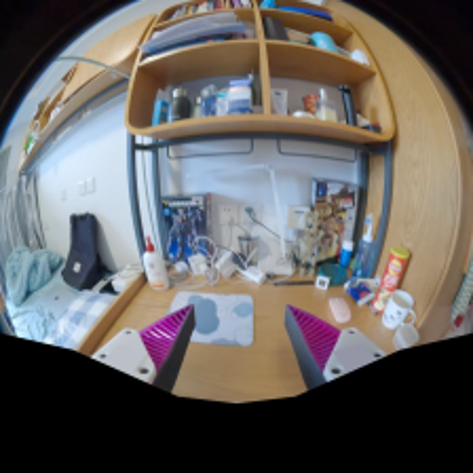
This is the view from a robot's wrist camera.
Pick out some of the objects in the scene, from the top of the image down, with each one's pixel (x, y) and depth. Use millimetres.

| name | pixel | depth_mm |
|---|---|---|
| white pump bottle | [155, 269] | 594 |
| white power strip | [252, 273] | 665 |
| pink computer mouse | [338, 307] | 478 |
| blue grey mouse pad | [220, 317] | 507 |

